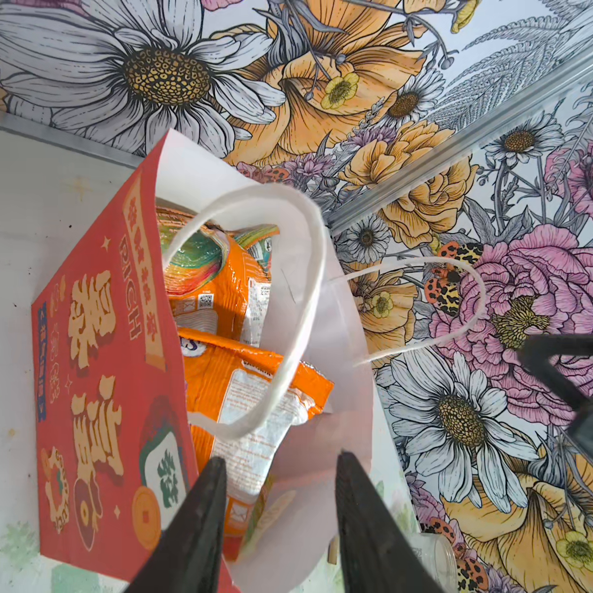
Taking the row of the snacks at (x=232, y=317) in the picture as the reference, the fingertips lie below it.
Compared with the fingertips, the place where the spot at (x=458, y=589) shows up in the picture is lower.
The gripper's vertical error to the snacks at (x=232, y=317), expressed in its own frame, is 0.044 metres down.
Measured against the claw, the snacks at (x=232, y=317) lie left.
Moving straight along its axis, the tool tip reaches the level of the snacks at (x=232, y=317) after 0.153 metres.
